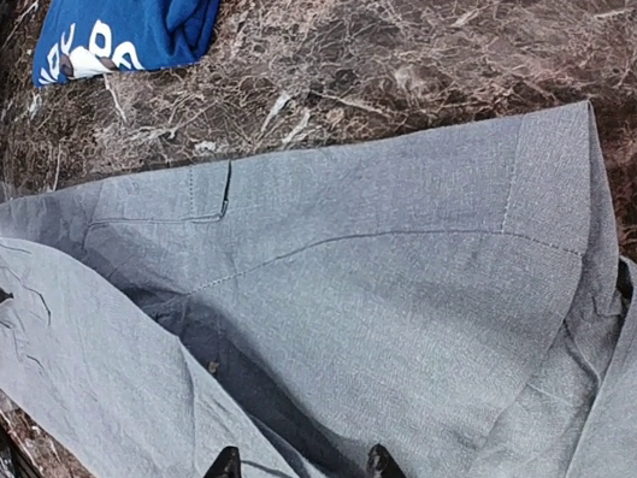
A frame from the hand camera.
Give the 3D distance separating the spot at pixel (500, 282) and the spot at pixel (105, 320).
8.7 in
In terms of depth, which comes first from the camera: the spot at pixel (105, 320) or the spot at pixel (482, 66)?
the spot at pixel (482, 66)
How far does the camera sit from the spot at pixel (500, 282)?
4.8 in
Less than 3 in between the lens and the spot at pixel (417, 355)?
no
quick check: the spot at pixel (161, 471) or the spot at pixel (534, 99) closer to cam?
the spot at pixel (534, 99)
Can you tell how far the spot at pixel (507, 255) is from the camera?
4.7 in
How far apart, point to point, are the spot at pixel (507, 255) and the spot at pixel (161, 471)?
9.5 in
